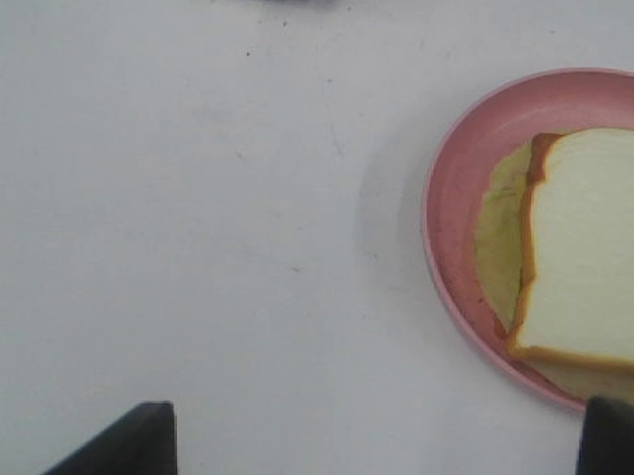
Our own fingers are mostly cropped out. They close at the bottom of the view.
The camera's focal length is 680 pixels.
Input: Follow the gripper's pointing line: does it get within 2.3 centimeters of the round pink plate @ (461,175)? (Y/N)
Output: N
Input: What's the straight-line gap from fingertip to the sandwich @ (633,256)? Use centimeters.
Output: ~25.0 centimeters
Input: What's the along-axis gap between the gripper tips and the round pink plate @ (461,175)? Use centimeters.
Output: ~27.9 centimeters
